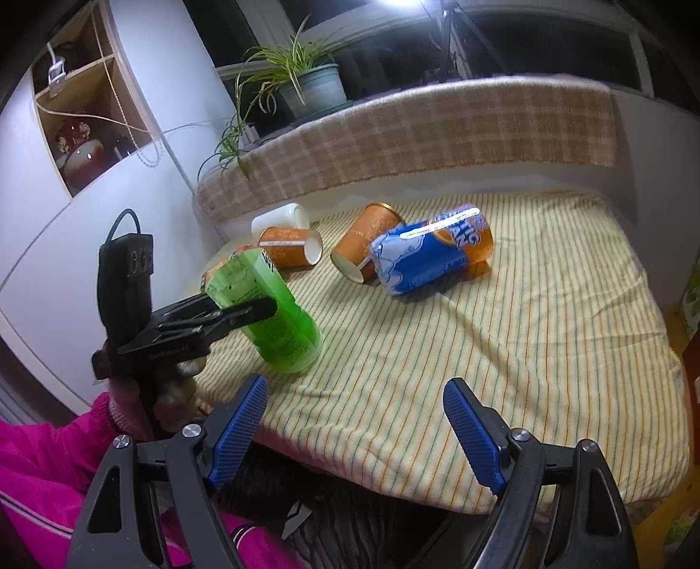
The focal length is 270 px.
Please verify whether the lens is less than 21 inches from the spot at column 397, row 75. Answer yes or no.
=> No
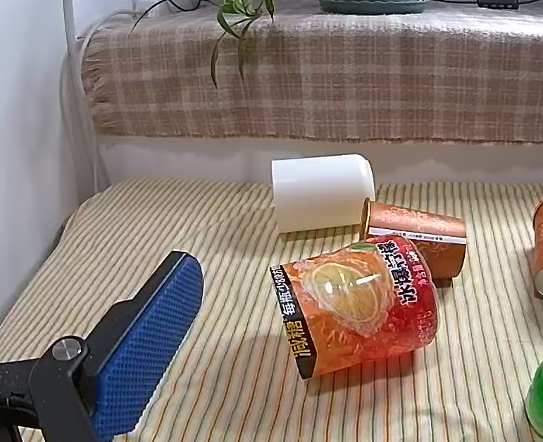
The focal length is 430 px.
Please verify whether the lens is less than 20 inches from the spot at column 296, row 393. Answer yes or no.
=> Yes
